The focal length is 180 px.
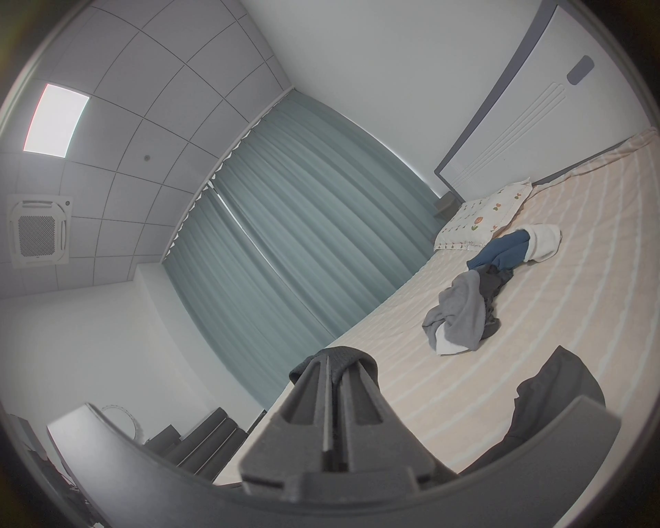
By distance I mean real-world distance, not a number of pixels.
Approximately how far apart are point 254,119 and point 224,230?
1.467 meters

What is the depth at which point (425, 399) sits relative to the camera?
12.58 inches

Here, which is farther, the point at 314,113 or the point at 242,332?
the point at 242,332

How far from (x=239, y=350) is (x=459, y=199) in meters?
2.863

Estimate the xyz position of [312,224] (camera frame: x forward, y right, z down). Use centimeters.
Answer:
(172.5, -16.0, -38.8)

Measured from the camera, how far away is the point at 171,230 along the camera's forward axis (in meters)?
2.104

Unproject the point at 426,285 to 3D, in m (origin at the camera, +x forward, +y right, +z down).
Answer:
(0.897, 0.532, 0.114)

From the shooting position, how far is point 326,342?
5.758 feet

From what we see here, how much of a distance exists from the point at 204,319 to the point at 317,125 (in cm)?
285.4

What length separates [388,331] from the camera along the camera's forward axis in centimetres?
79.8

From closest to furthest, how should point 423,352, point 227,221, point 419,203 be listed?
point 423,352
point 419,203
point 227,221

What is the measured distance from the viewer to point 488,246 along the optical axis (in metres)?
0.438

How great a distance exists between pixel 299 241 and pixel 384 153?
48.36 inches

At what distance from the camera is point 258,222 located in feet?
6.081

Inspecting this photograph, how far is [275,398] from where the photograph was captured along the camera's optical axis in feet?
6.446

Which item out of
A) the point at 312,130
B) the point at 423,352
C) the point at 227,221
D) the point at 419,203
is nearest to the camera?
the point at 423,352

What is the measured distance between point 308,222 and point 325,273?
0.530 meters

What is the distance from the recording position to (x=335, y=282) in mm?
1706

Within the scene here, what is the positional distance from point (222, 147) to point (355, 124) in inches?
64.32

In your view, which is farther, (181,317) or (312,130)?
(181,317)

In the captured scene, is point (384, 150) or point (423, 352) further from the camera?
point (384, 150)

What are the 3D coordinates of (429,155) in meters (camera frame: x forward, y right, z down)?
(1.121, 0.762, -0.828)

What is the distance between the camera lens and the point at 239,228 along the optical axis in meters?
1.915
